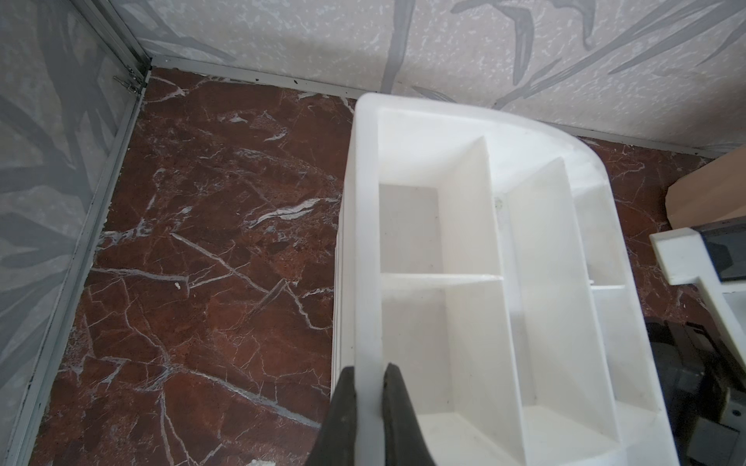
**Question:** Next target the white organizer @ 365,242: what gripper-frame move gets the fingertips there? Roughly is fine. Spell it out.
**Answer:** left: zero centimetres; up: four centimetres; forward: two centimetres

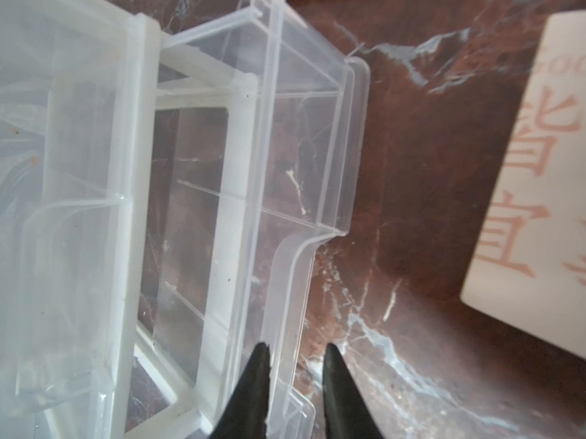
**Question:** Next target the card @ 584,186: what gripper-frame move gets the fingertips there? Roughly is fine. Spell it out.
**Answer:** right: nine centimetres; up: five centimetres; forward: two centimetres

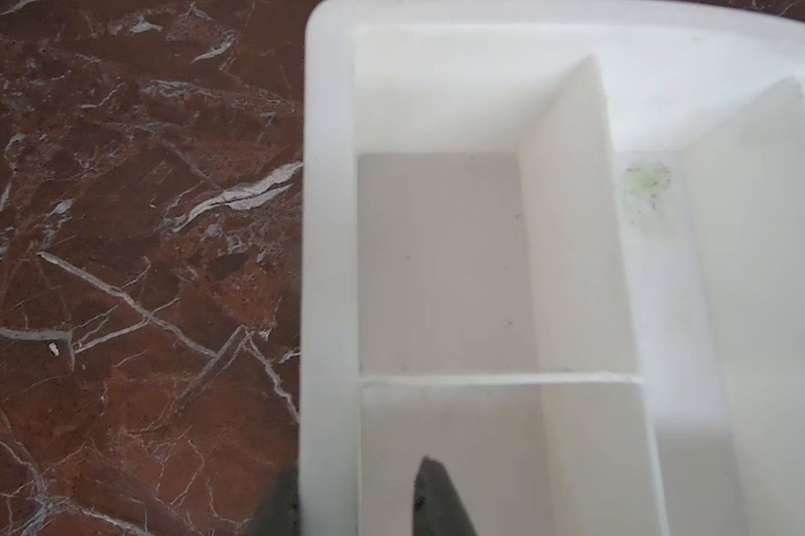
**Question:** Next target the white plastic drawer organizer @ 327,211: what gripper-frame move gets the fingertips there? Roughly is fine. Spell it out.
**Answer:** left: one centimetre; up: four centimetres; forward: two centimetres

